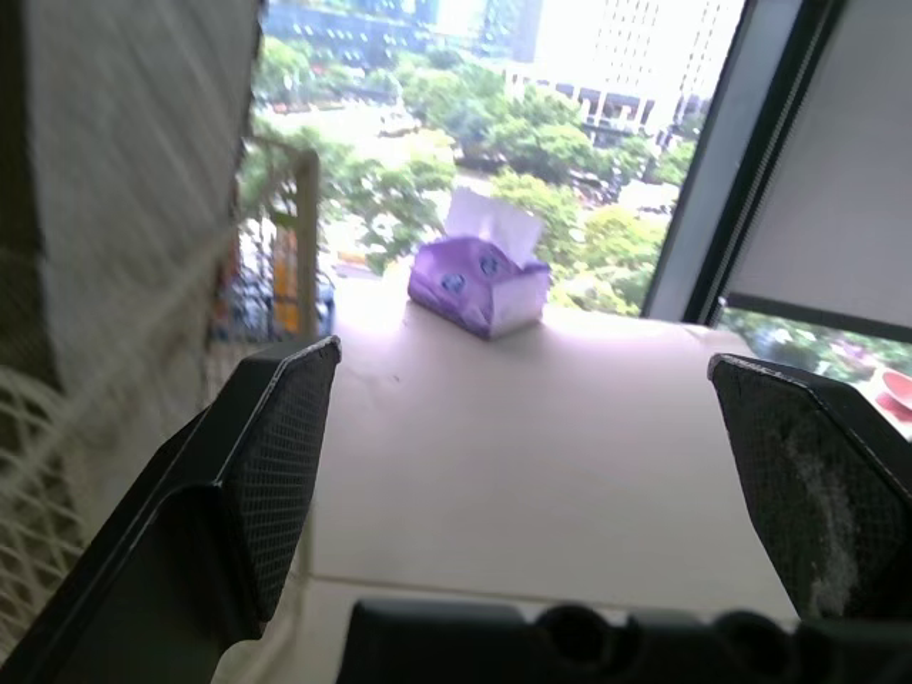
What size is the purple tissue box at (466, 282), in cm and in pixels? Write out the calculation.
Actual size ≈ 14.5 cm
Endpoints: (414, 262), (541, 311)
Size in the image = √((541 − 414)² + (311 − 262)²) = 136 px
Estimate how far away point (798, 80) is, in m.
0.833
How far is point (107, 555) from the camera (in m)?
0.054
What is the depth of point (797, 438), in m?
0.074
